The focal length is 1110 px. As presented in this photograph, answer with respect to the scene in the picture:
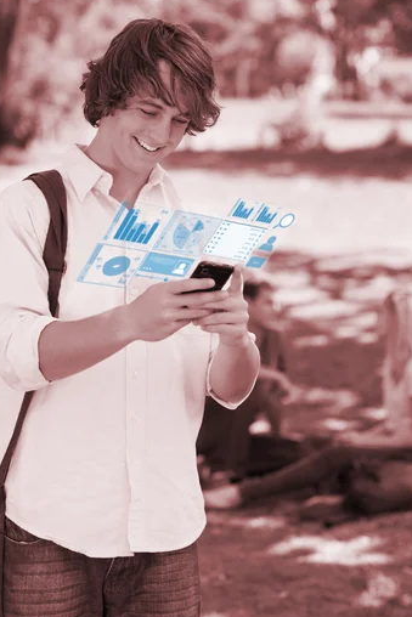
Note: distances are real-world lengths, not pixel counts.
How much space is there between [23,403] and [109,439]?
0.18 m

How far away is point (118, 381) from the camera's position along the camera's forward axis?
6.86 ft

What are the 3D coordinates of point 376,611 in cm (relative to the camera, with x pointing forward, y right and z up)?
(423, 65, -116)

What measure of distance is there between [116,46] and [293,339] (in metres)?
7.04

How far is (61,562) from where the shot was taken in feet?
6.91

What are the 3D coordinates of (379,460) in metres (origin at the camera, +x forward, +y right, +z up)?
(5.15, 0.81, -0.71)

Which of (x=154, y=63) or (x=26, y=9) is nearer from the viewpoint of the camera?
(x=154, y=63)

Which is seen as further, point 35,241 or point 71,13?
point 71,13

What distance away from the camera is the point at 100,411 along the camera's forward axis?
6.82 ft

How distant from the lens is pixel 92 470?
209 centimetres

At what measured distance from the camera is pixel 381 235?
14291mm

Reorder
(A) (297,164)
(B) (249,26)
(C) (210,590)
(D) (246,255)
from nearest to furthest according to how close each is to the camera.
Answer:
(D) (246,255), (C) (210,590), (A) (297,164), (B) (249,26)

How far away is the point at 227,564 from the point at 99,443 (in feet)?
8.92

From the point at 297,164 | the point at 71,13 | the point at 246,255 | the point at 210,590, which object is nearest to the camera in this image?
the point at 246,255

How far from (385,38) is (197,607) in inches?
1250

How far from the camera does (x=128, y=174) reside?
84.5 inches

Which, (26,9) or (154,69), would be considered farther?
(26,9)

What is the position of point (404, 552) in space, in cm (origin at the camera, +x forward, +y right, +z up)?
(473, 85, -104)

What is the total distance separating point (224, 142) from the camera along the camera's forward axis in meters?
26.8

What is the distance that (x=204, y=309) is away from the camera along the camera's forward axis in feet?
6.08

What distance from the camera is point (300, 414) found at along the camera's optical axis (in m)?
7.03

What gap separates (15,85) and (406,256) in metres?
12.3

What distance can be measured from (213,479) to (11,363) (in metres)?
3.73
